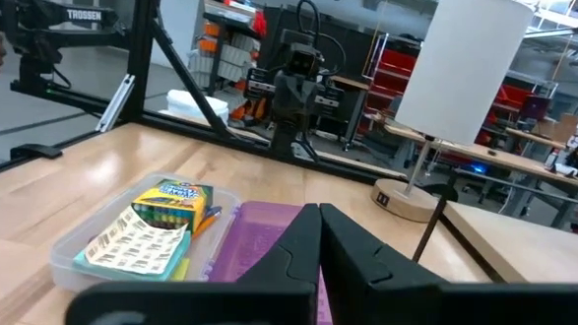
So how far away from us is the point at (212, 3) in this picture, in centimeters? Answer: About 241.6 cm.
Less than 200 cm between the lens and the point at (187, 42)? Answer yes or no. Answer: no
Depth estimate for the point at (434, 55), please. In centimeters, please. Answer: The depth is 57.3 cm.
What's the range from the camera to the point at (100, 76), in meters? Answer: Roughly 3.384 m.
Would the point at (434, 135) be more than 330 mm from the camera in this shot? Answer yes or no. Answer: yes
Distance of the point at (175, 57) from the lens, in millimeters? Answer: Its depth is about 694 mm.
